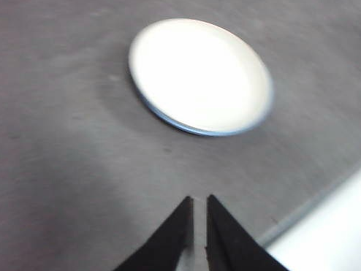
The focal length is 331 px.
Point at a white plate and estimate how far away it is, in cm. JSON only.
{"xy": [199, 75], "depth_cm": 49.6}
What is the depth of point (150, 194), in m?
0.392
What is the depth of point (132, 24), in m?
0.542
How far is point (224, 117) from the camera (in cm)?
46.1
